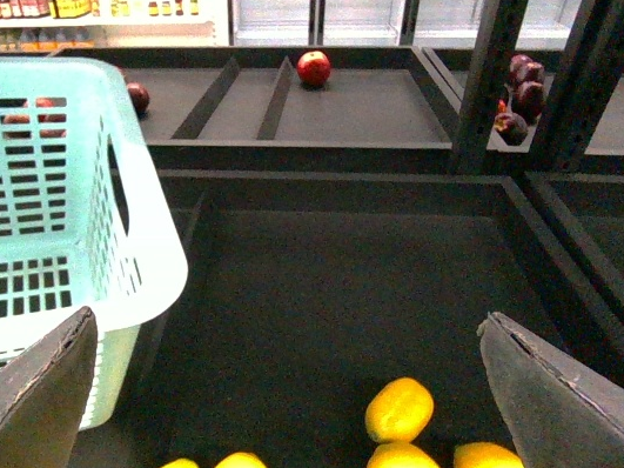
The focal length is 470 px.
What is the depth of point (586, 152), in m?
0.84
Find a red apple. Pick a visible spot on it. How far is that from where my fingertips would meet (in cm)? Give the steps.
Where the fingertips would meet: at (287, 327), depth ≈ 10.0 cm
Red apple: at (315, 67), depth ≈ 132.2 cm
Forward = object depth − fingertip depth = 132.2 − 10.0 = 122.2 cm
Right of the fingertips ≈ 17.5 cm
Down from the fingertips ≈ -46.0 cm
Straight-line distance = √(forward² + right² + down²) = √(122.2² + 17.5² + (-46.0)²) = 131.7 cm
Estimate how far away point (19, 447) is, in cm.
7.2
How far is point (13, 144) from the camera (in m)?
0.41
